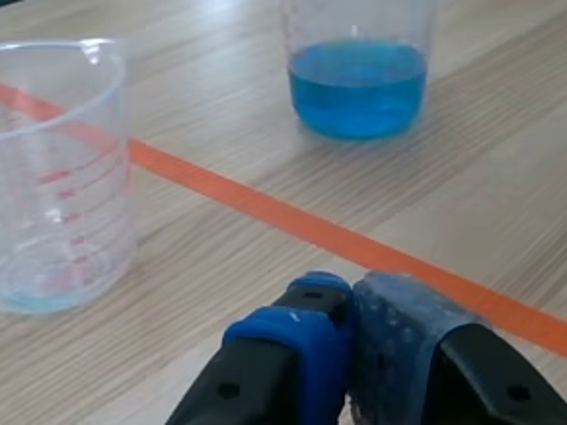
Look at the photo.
Operator: To grasp the blue solution, what opening width is needed (m)? Roughly is fine. Format: JSON
Robot: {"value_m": 0.07}
Operator: what is distance of the measuring cup at 4,135 to the camera
Measure in m. Roughly is fine. Format: JSON
Robot: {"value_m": 0.25}
Operator: Estimate how far from the lens the blue solution is. Measure in m. Roughly is fine. Format: JSON
Robot: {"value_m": 0.40}
